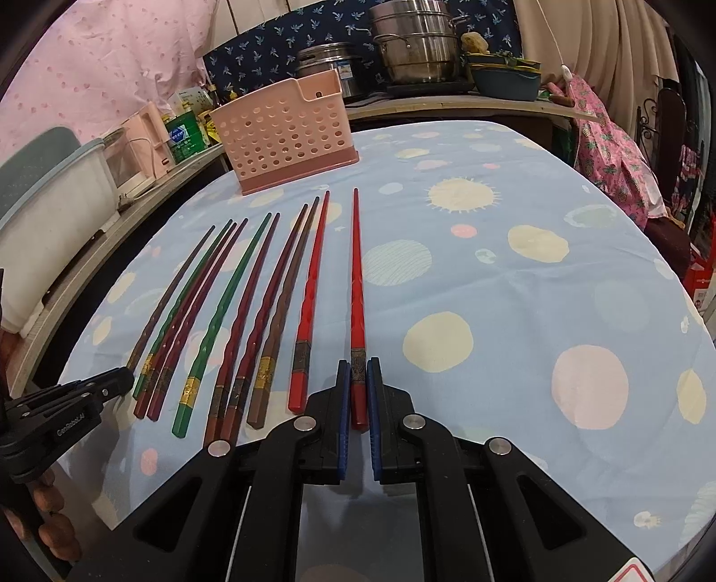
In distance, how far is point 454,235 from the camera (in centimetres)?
18.8

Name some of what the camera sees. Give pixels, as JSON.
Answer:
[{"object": "teal basin", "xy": [505, 81]}]

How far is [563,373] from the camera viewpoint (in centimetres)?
10.1

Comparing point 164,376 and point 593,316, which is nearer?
point 593,316

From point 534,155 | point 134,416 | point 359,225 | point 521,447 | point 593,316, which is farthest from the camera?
point 534,155

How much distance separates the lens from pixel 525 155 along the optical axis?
27.6 centimetres

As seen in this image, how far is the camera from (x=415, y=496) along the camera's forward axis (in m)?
0.086

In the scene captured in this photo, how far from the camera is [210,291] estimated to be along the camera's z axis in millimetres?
215

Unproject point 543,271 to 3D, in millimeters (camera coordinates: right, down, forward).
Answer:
(114, -19, 145)

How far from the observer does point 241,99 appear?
0.271 metres

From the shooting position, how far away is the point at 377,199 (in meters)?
0.252

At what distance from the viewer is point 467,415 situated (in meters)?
0.104

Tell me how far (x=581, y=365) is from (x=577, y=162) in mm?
909

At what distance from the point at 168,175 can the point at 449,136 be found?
712 mm

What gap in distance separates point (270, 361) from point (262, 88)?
0.337 metres

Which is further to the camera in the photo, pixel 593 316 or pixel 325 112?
pixel 325 112

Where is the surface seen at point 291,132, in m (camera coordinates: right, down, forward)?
(-0.092, -0.225, 0.315)

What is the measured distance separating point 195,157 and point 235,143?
1.492ft
